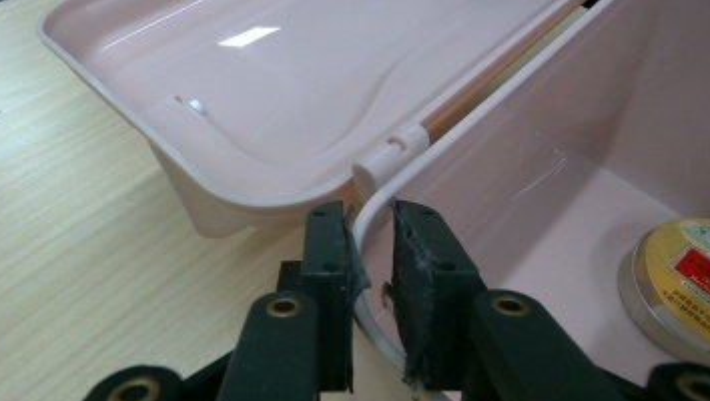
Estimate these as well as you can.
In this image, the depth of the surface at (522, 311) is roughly 0.069 metres.
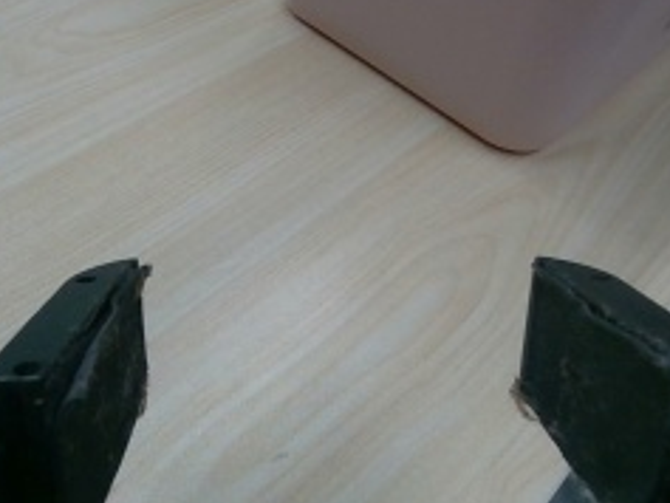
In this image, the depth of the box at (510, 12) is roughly 0.217 metres.
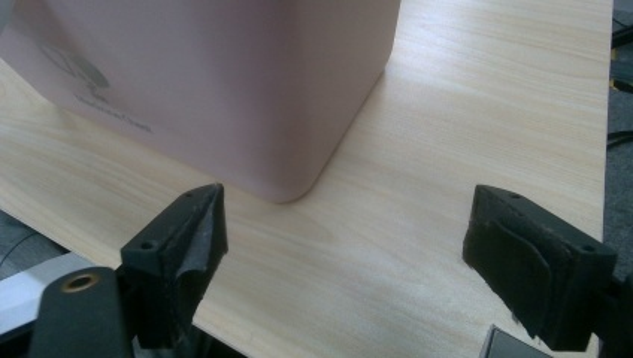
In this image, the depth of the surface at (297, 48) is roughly 0.104 metres.
